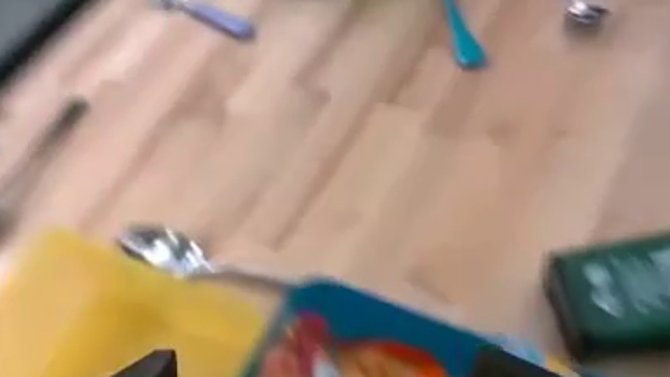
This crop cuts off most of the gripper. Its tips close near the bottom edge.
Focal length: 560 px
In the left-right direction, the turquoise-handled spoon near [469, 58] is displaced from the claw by 14.7 centimetres right.
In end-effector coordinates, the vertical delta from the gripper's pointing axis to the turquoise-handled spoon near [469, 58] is 6.4 centimetres up.
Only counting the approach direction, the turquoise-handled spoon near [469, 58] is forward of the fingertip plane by 38.6 centimetres.
